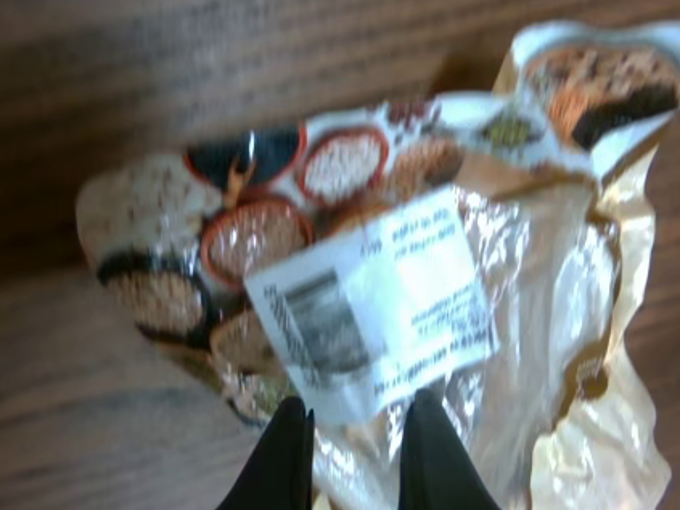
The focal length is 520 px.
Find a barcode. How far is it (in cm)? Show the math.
Location: (315, 300)
Endpoints: (308, 281), (345, 371)
Size in pixels = √((345 - 308)² + (371 - 281)²) = 97 px
Actual size ≈ 2.0 cm
Distance = focal length · actual size / size in pixels = 520 · 2.0 / 97 = 10.7 cm
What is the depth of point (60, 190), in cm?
10.9
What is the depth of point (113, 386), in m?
0.122
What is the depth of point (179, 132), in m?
0.116
